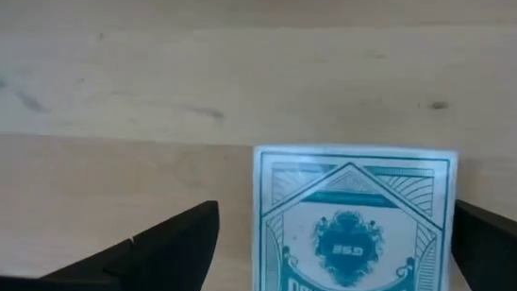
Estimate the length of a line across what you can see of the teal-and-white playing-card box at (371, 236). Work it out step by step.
True span ≈ 6.1 cm
Opposite edges: (254, 236), (450, 236)
Span in the image = 450 - 254 = 196 px
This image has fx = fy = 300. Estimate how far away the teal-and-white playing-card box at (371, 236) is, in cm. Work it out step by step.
Distance = focal length · true span / span in the image = 300 · 6.1 / 196 = 9.3 cm
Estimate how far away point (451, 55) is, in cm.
10.9
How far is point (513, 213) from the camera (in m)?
0.110
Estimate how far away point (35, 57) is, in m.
0.143
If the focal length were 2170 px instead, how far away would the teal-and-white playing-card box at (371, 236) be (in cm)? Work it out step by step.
Distance = focal length · true span / span in the image = 2170 · 6.1 / 196 = 67.5 cm
